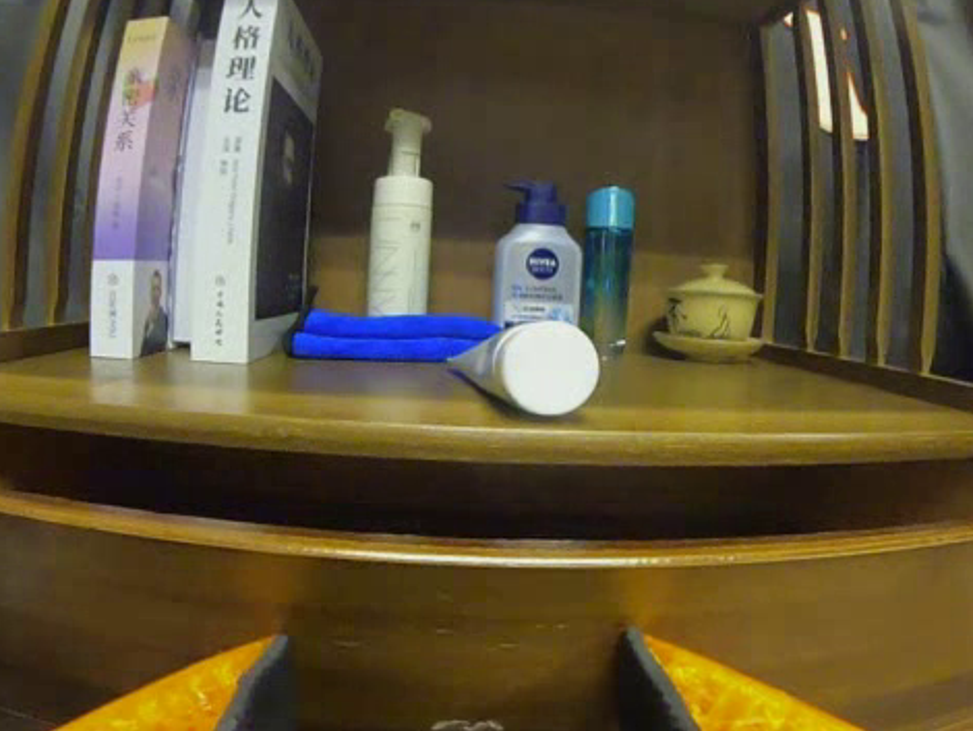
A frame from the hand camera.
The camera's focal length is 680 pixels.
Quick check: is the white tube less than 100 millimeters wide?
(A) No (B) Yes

(B) Yes

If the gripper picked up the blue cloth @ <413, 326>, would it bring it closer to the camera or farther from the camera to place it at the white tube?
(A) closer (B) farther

(A) closer

